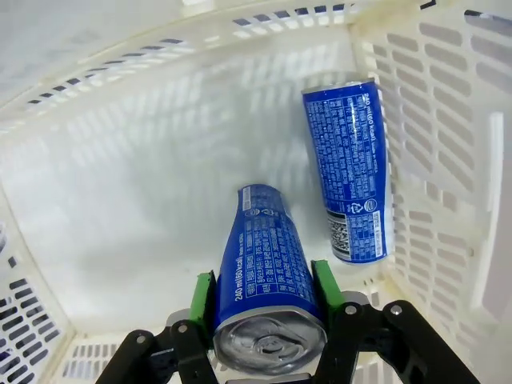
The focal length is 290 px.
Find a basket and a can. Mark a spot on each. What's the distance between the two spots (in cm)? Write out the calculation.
Basket: at (145, 108), depth ≈ 20.8 cm
Can: at (269, 326), depth ≈ 10.4 cm
Difference across the image ≈ 15.0 cm
Depth difference = 20.8 - 10.4 = 10.4 cm
Straight-line distance = sqrt(difference across the image^2 + depth difference^2) = sqrt(15.0^2 + 10.4^2) = 18.3 cm
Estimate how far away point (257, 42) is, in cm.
19.6
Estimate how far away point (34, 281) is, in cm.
24.2
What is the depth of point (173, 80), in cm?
20.3
